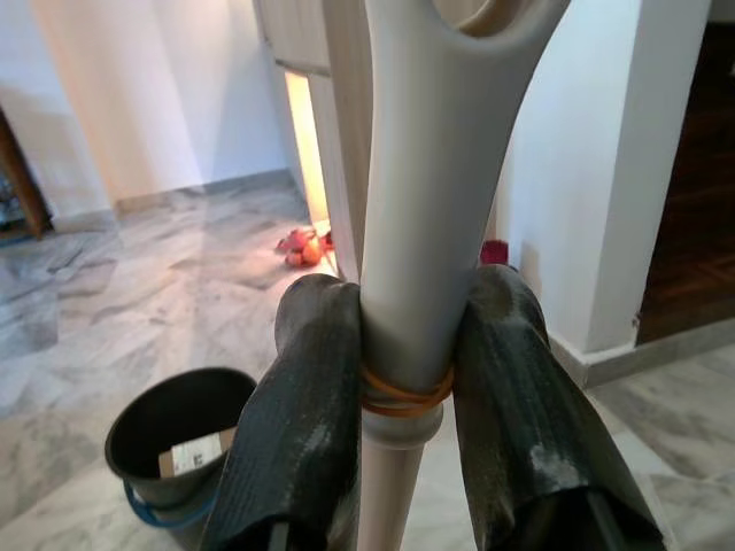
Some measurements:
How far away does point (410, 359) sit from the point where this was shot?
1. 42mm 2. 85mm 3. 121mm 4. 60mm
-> 2.
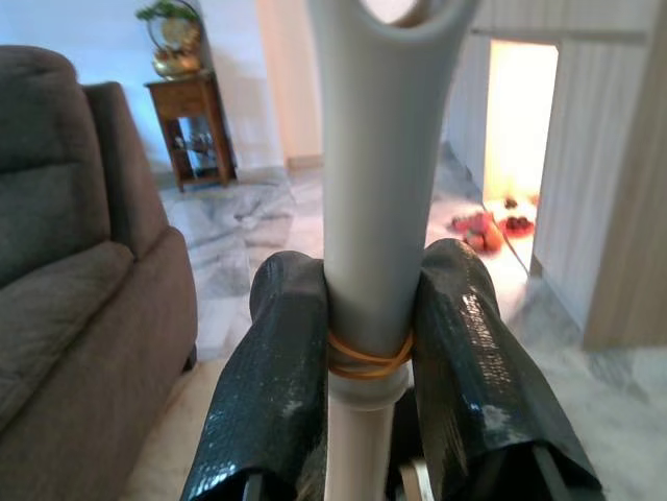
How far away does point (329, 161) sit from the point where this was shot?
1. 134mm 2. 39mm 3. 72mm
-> 3.
